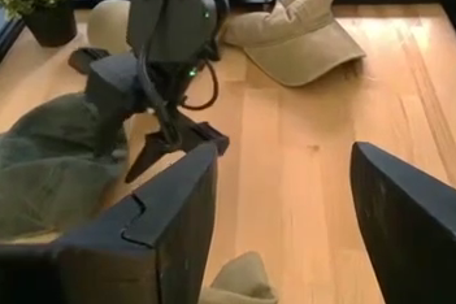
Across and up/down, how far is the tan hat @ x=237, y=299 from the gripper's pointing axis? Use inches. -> Left by 0.6 inches, down by 4.6 inches.
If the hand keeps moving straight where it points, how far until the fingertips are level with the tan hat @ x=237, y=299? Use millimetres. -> 69 millimetres.
